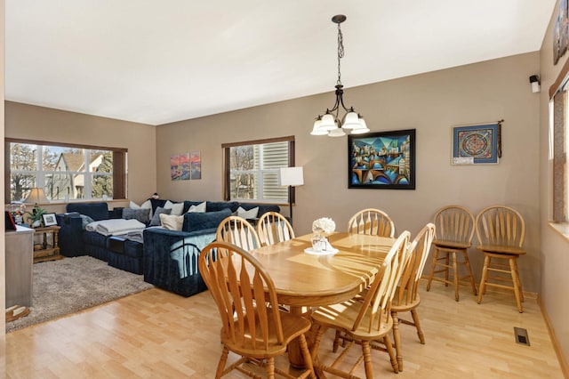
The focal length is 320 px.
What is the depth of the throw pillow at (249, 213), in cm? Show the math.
Endpoints: (236, 210), (258, 211)
Actual size ≈ 34.2 cm
Size in the image = √((258 - 236)² + (211 - 210)²) = 22 px
Depth = focal length · actual size / size in the image = 320 · 34.2 / 22 = 497.5 cm
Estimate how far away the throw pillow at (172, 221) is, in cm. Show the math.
Endpoints: (160, 221), (183, 223)
Actual size ≈ 27.9 cm
Size in the image = √((183 - 160)² + (223 - 221)²) = 23 px
Depth = focal length · actual size / size in the image = 320 · 27.9 / 23 = 388.2 cm
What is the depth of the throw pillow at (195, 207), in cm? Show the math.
Endpoints: (187, 210), (206, 210)
Actual size ≈ 33.0 cm
Size in the image = 206 - 187 = 19 px
Depth = focal length · actual size / size in the image = 320 · 33.0 / 19 = 555.8 cm
